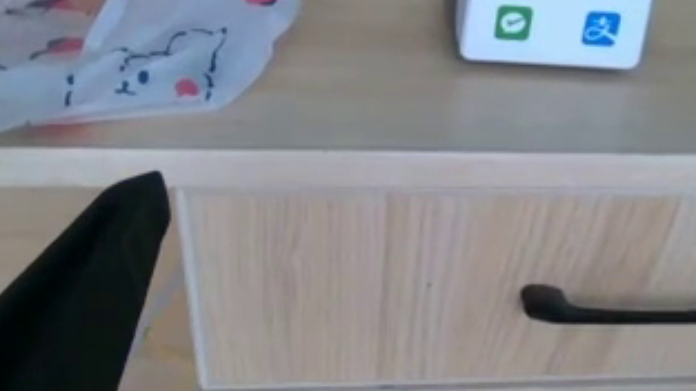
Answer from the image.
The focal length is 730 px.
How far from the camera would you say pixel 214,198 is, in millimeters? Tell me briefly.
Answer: Pixel 214,198 is at a depth of 323 mm.
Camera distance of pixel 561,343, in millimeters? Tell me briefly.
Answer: Seen from the camera, pixel 561,343 lies at a depth of 389 mm.
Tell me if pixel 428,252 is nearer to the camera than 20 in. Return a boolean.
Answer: true
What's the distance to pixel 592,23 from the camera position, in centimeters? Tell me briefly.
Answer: Relative to the camera, pixel 592,23 sits at a depth of 37.1 cm.
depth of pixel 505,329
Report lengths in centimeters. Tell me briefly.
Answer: Pixel 505,329 sits 38.1 cm from the camera.
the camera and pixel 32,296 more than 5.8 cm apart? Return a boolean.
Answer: true
